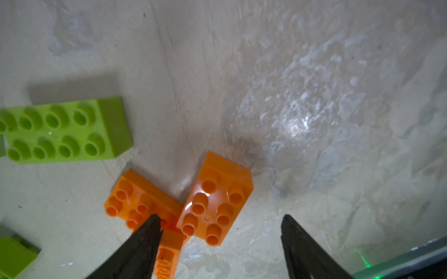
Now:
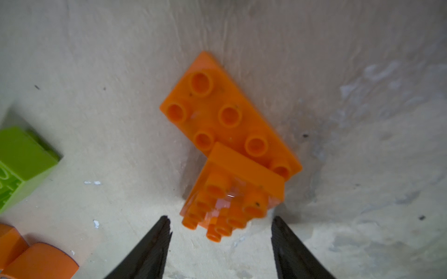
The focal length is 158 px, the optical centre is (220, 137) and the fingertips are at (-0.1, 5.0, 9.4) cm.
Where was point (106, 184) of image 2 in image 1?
[77, 263]
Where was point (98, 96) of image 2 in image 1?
[62, 205]
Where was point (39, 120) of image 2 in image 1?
[22, 227]
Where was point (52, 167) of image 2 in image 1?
[34, 260]
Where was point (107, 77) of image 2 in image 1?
[67, 194]
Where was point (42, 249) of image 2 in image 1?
out of view
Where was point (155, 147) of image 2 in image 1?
[107, 230]
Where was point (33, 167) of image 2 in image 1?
[19, 265]
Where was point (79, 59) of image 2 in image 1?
[46, 186]
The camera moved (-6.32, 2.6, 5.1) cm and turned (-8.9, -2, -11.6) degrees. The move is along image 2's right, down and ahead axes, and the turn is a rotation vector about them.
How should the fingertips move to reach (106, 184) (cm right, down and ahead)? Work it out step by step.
Same point in image 1: (77, 263)
Lens distortion: small
Corrected for the turn = (77, 263) rotated by (8.9, 2, 11.6) degrees = (81, 198)
Disparity in x = 81 - 106 = -25 px
Pixels from centre = 81 - 220 = -139 px
Depth = (focal length · move right - pixels from centre · move ahead) / disparity = (158 · (-6.32) - (-139) · 5.1) / (-25) = (-998.56 - (-708.9)) / (-25) = -289.66 / (-25) = 11.6 cm
Right of the camera ≈ -8.4 cm
Down from the camera ≈ 3.2 cm
Offset = (right, down, depth) - fingertips = (-8.4, 3.2, 11.6) - (-0.1, 5.0, 9.4) = (-8.3, -1.8, 2.2) cm
Between the fingers? no
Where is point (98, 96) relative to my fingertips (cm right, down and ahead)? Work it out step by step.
Same point in image 1: (62, 205)
Lens distortion: small, but non-square pixels can throw off triangulation
Depth ≈ 8.6 cm
Right of the camera = (x - centre x) · depth / focal length = (98 - 220) · 8.6 / 158 = -6.6 cm
Down from the camera = (y - centre y) · depth / focal length = (96 - 137) · 8.6 / 158 = -2.2 cm
Offset = (right, down, depth) - fingertips = (-6.6, -2.2, 8.6) - (-0.1, 5.0, 9.4) = (-6.5, -7.2, -0.8) cm
Between the fingers? no
